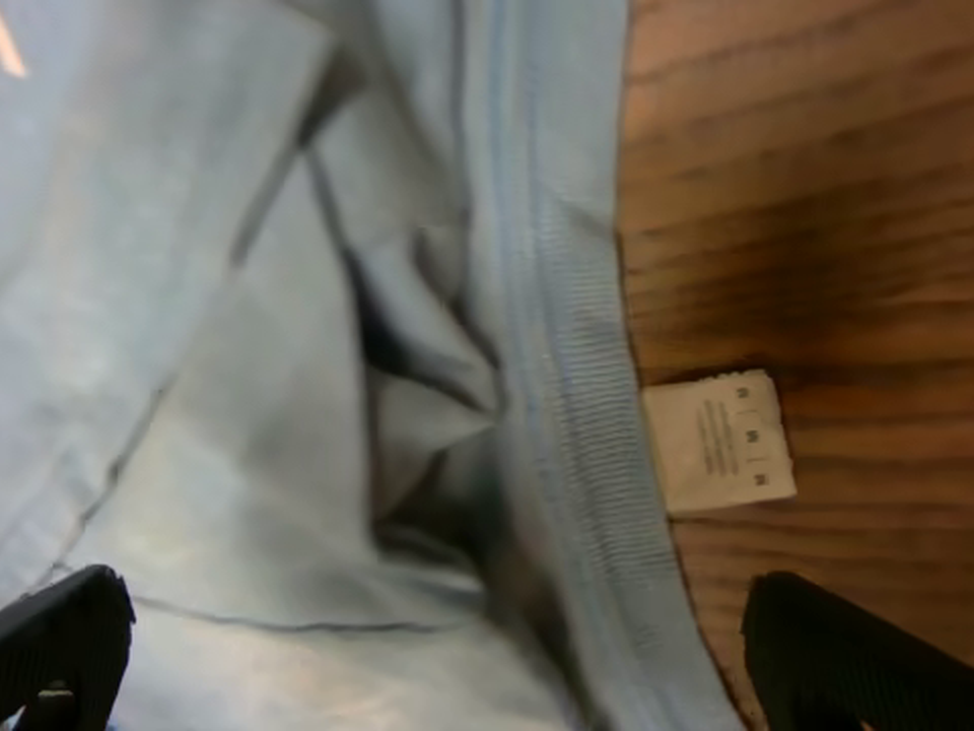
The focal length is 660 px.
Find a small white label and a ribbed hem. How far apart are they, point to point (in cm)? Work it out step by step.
Small white label: pixel (717, 435), depth ≈ 12.8 cm
Ribbed hem: pixel (554, 346), depth ≈ 13.4 cm
Difference across the image ≈ 3.6 cm
Depth difference = 13.4 − 12.8 = 0.6 cm
Straight-line distance = √(difference across the image² + depth difference²) = √(3.6² + 0.6²) = 3.6 cm
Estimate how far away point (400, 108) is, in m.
0.120
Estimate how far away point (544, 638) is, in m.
0.150
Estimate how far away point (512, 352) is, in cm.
13.7
